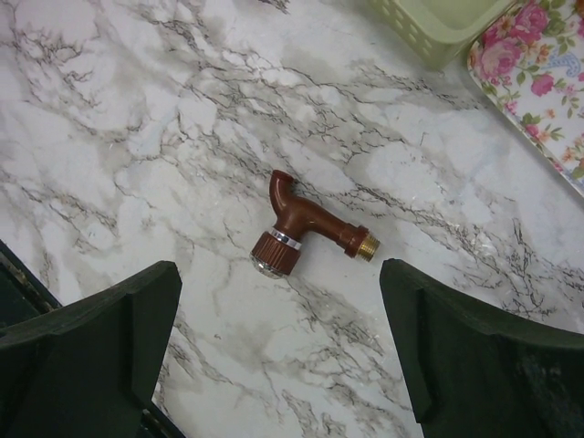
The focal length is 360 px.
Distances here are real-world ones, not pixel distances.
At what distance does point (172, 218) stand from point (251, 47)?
0.573 ft

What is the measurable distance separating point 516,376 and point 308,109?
0.919 feet

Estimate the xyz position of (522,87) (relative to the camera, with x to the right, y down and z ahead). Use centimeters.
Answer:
(17.3, -10.2, 26.9)

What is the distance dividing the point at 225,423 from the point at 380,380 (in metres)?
0.160

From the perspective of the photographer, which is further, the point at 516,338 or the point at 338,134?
the point at 338,134

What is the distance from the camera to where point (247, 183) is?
328 mm

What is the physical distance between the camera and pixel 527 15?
0.265m

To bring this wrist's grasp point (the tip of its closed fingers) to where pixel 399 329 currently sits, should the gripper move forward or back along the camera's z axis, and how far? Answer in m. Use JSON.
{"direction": "back", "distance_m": 0.020}

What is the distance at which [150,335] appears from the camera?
11.9 cm

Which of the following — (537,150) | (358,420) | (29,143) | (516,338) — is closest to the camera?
(516,338)

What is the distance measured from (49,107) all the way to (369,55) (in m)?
0.330

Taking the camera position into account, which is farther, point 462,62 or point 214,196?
point 214,196

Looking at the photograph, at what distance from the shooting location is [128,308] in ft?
0.339

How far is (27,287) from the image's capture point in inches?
15.92

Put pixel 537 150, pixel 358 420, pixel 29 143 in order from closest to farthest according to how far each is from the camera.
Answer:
1. pixel 537 150
2. pixel 358 420
3. pixel 29 143

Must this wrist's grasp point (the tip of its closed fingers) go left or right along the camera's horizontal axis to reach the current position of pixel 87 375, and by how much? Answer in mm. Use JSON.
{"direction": "left", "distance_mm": 43}

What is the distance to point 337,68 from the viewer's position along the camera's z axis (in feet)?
0.994

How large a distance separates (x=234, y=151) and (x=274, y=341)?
17.9 centimetres

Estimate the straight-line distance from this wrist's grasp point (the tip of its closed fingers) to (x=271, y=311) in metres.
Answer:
0.194

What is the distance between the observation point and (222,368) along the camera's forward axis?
34.7 centimetres

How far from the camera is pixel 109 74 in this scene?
1.163 ft

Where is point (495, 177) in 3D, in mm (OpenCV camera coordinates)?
(158, -34, 280)

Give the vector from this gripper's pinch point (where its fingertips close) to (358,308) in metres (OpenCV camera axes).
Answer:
(0.062, 0.057, 0.164)

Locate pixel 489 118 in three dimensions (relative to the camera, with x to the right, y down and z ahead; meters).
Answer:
(0.153, -0.081, 0.279)

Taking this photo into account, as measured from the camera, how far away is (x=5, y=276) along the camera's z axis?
0.406m

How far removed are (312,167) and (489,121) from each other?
14.5cm
